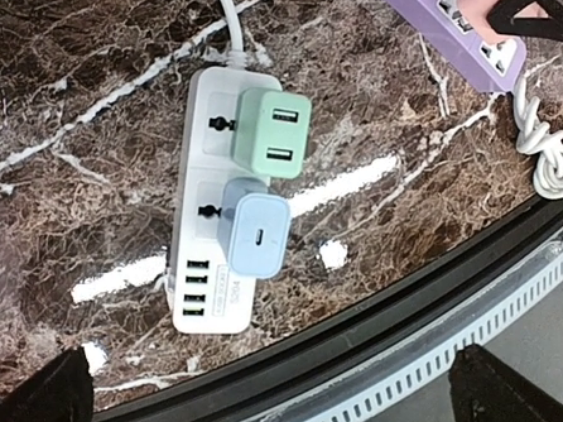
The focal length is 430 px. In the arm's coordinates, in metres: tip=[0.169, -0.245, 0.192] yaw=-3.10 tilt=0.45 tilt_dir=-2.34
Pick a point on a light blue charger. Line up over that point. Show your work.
Light blue charger: pixel (255, 235)
Where the gripper would land: (184, 218)
Gap right in the image ≈ 0.029 m
Gap up in the image ≈ 0.001 m
Image right, in the arm's axes = (cos(yaw), sin(yaw)) = (cos(-3.10), sin(-3.10)) = (-0.999, -0.042)
Image up, in the arm's axes = (-sin(yaw), cos(yaw)) = (0.042, -0.999)
Move = gap right * image right + gap up * image up = 0.029 * (-0.999, -0.042) + 0.001 * (0.042, -0.999) = (-0.029, -0.002) m
Target = tip + move = (0.169, -0.245) + (-0.029, -0.002) = (0.140, -0.247) m
Distance to move = sqrt((-0.029)^2 + (-0.002)^2) = 0.029 m
Lined up before moving (within 0.02 m)? 0.029 >= 0.02, so no
